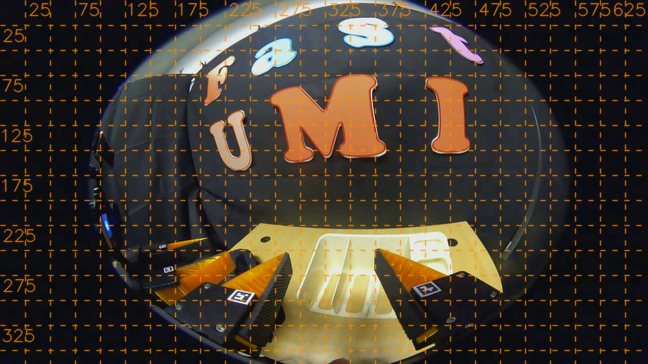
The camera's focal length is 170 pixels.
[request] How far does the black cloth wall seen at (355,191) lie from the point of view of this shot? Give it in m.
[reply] Roughly 0.593 m.
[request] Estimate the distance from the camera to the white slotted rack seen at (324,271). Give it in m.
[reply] Roughly 0.454 m.
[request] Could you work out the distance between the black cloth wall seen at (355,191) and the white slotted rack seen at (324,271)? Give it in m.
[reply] Roughly 0.338 m.
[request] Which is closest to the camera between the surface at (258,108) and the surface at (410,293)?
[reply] The surface at (410,293).
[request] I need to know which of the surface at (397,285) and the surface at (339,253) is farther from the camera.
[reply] The surface at (339,253).
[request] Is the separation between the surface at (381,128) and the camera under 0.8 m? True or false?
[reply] True.
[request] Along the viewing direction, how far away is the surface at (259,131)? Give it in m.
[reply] Roughly 0.567 m.
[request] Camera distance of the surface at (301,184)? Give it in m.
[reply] Roughly 0.642 m.
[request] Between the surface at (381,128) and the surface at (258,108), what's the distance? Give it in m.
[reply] Roughly 0.460 m.
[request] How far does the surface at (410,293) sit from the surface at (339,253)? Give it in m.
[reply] Roughly 0.433 m.
